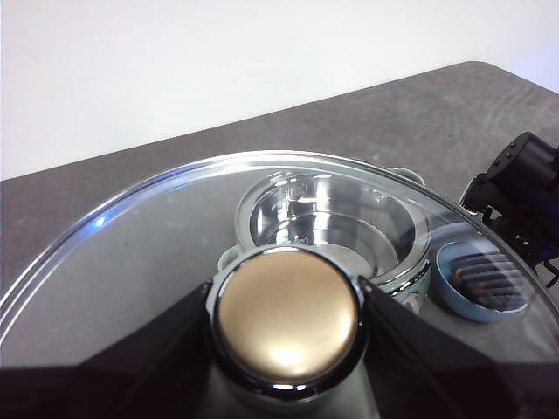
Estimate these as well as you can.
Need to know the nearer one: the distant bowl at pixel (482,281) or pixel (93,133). The distant bowl at pixel (482,281) is nearer.
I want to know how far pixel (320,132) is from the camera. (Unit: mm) It's roughly 877 mm from the lens.
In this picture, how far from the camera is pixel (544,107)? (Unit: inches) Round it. 36 in or so.
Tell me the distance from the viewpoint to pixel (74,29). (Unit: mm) Its depth is about 674 mm.
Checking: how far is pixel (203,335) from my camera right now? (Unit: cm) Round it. About 11 cm from the camera.
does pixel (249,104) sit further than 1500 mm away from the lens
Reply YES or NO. NO
